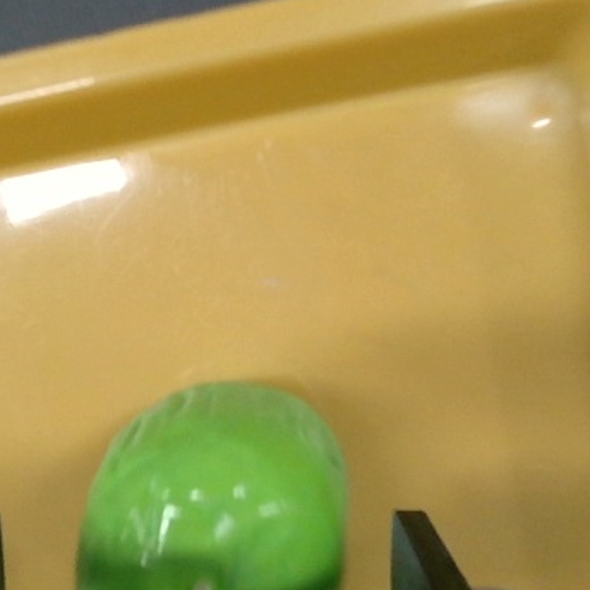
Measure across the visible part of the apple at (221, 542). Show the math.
Physical size ≈ 6.2 cm
Edges: (81, 533), (343, 550)
Size in the image = √((343 - 81)² + (550 - 533)²) = 263 px
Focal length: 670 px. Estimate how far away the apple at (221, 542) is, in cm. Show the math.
Distance from the camera = focal length × physical size / size in the image = 670 × 6.2 / 263 = 15.8 cm
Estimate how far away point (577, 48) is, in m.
0.190
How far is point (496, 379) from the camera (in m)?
0.204
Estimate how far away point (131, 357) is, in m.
0.211
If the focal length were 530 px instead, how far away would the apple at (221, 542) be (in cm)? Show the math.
Distance from the camera = focal length × physical size / size in the image = 530 × 6.2 / 263 = 12.5 cm
